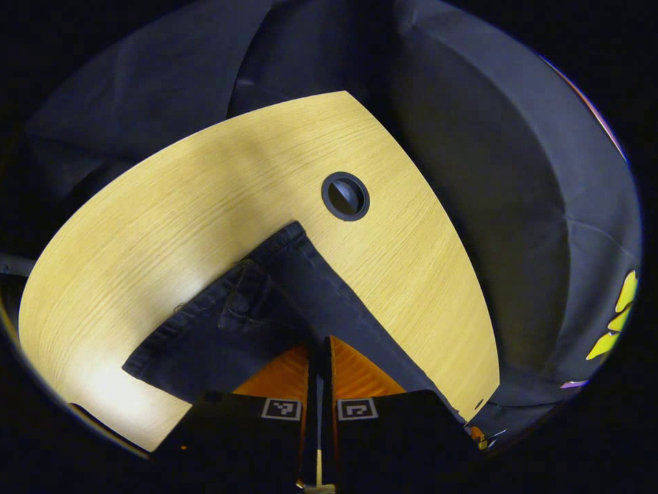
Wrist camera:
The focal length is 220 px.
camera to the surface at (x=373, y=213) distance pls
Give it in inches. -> Close to 9.7 in.
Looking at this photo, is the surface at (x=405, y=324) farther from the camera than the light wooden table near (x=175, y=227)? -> Yes.
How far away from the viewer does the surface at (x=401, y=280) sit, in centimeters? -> The surface at (x=401, y=280) sits about 25.2 cm away.
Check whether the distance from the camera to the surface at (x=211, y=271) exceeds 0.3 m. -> No.
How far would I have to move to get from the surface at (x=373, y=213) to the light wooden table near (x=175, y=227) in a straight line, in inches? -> Just about 8.0 in.
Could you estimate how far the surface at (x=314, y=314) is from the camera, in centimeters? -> 18.4 cm.
